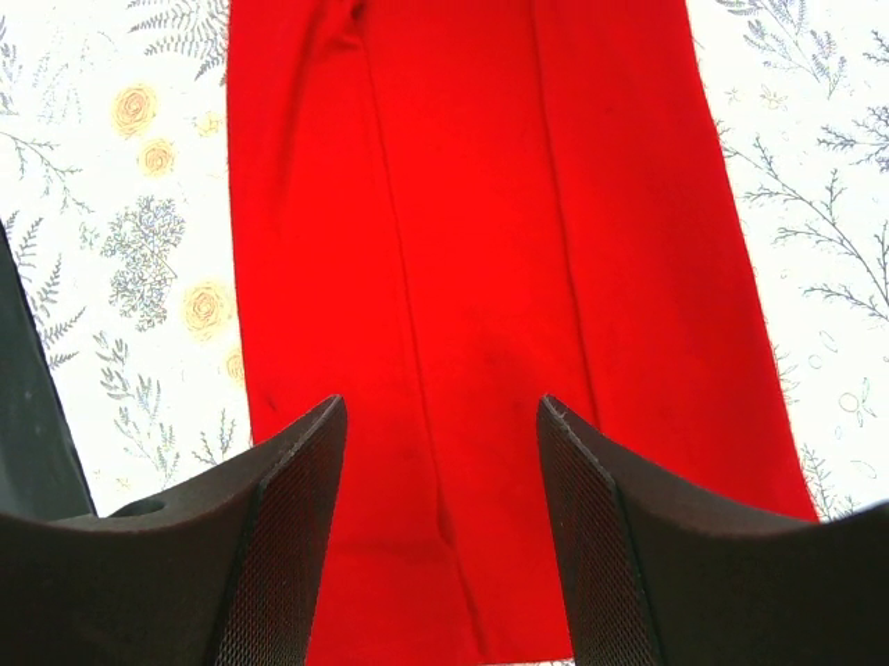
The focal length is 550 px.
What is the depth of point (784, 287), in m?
0.256
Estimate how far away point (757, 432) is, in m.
0.241
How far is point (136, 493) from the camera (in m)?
0.307
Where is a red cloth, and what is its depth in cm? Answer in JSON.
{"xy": [482, 207], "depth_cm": 28.2}
